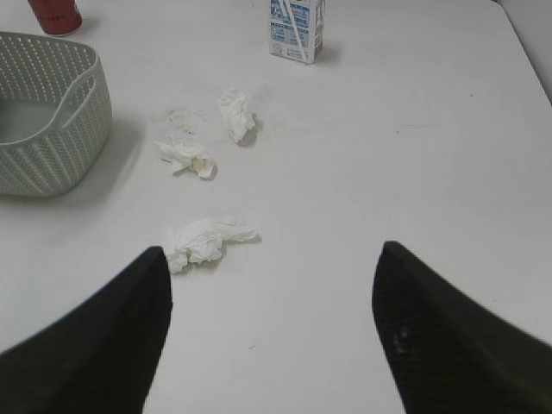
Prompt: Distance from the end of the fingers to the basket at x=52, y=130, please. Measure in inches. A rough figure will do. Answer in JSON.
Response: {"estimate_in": 12}

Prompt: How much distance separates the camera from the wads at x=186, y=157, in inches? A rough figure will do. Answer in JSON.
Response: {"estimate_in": 17}

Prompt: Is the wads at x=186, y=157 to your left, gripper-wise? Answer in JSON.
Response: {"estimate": true}

